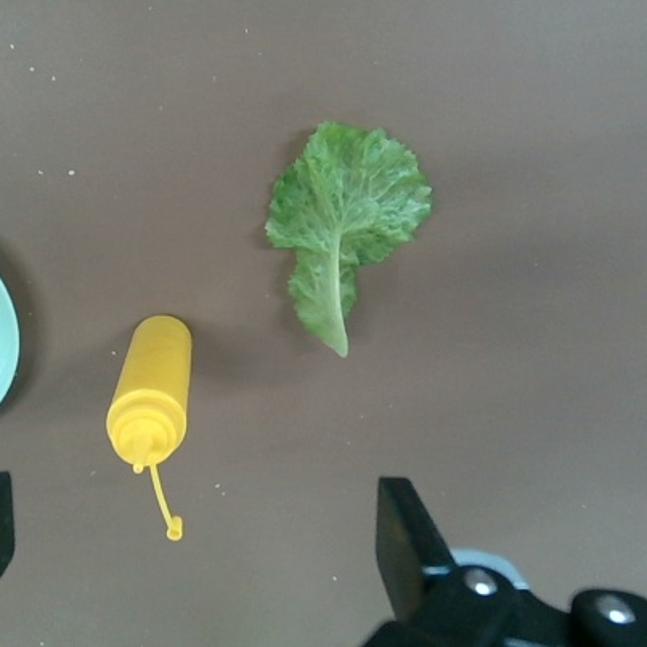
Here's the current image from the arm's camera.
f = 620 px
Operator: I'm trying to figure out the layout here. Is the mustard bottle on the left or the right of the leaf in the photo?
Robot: left
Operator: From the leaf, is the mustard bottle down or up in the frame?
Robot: down
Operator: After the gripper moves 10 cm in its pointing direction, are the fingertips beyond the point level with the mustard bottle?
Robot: no
